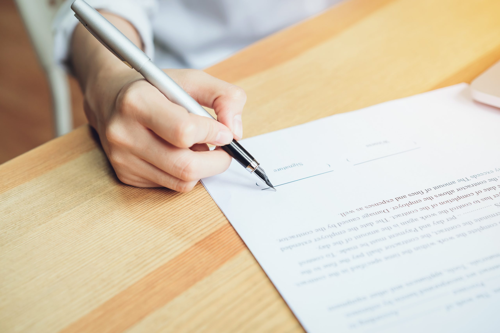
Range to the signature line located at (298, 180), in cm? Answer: approximately 23.1 cm
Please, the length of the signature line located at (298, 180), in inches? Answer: approximately 1.5 in
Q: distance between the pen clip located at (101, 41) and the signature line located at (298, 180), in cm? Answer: approximately 12.1 cm
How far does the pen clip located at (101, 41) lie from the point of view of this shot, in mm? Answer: approximately 225 mm
